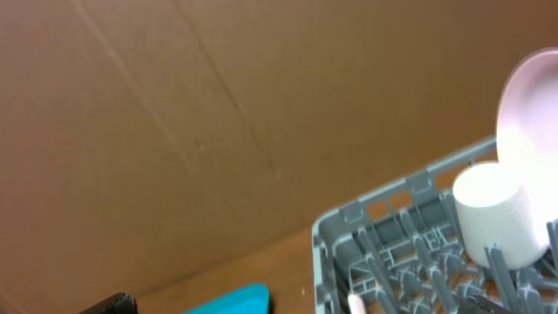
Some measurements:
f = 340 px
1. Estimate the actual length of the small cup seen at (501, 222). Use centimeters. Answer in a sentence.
Taking its longest dimension, the small cup seen at (501, 222) measures about 10.3cm.
